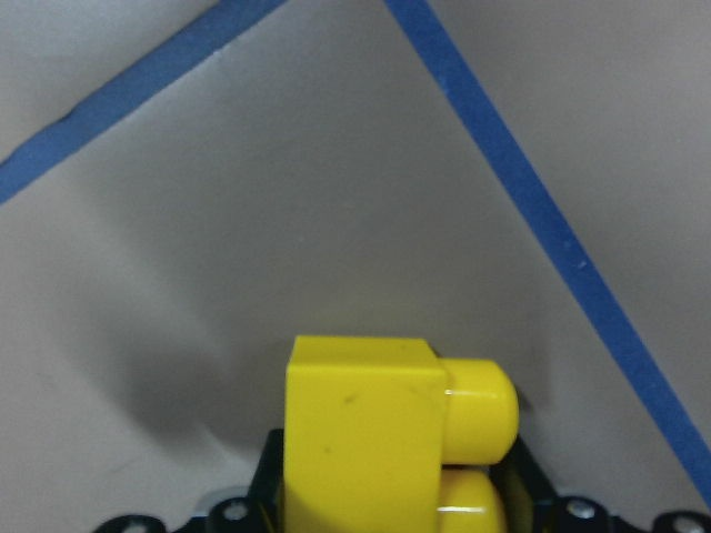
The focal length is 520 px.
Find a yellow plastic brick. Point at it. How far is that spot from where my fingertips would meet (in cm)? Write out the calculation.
Where the fingertips would meet: at (398, 453), depth ≈ 16.0 cm
Yellow plastic brick: at (362, 434), depth ≈ 11.6 cm
Ahead = object depth − fingertip depth = 11.6 − 16.0 = -4.4 cm
Right of the fingertips ≈ -1.1 cm
Down from the fingertips ≈ -2.0 cm
Distance = √(ahead² + right² + down²) = √((-4.4)² + (-1.1)² + (-2.0)²) = 5.0 cm
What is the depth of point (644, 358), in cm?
15.7
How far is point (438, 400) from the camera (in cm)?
11.6
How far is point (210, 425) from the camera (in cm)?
15.3
